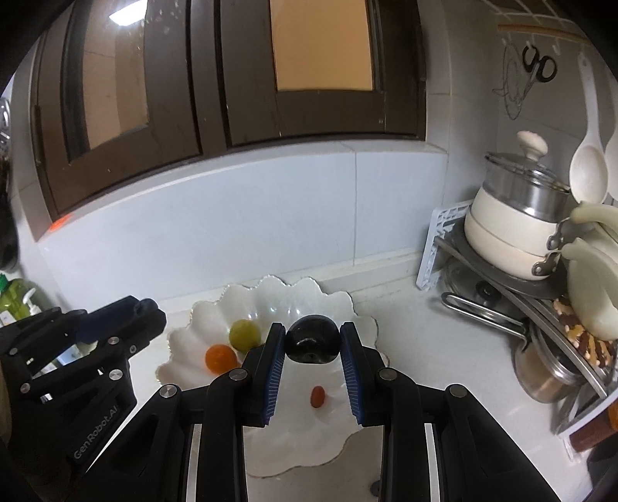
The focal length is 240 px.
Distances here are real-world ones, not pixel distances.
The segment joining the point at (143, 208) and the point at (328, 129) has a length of 306 millimetres.
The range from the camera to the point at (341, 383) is 278 millimetres.
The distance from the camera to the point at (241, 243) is 342 millimetres.
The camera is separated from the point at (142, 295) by 339 millimetres.
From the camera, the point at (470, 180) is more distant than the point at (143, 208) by 120 millimetres.
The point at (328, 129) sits 340 millimetres from the camera.
